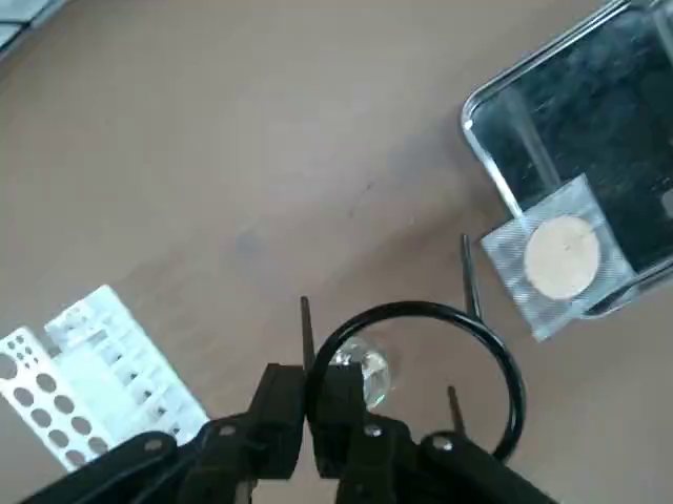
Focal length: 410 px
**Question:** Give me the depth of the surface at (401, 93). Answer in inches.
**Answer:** 15.7 in.

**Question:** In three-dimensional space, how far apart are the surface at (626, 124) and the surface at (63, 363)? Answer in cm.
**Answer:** 61.3 cm.

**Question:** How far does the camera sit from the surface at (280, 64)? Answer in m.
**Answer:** 0.403 m.

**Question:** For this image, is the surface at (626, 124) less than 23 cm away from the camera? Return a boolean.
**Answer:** False

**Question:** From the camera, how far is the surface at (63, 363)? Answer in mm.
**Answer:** 420 mm.

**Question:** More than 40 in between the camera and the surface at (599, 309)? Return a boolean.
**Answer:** False

